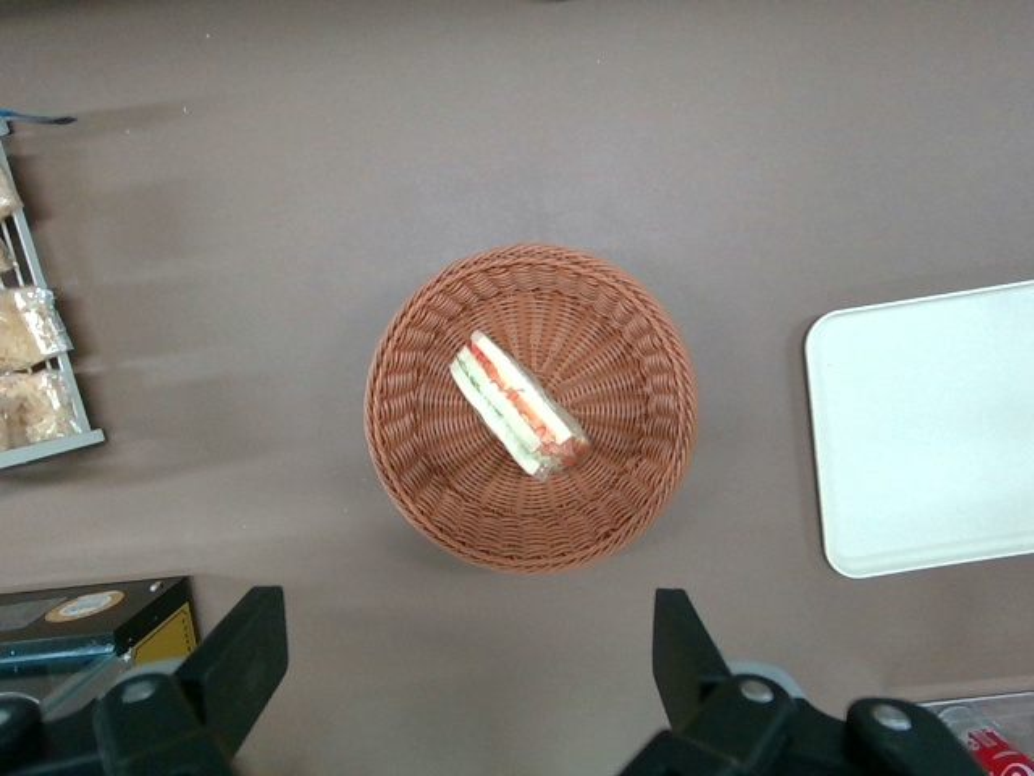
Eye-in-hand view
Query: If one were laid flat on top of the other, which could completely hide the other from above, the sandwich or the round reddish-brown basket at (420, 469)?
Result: the round reddish-brown basket
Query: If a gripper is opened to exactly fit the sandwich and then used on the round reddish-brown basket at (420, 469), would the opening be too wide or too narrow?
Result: too narrow
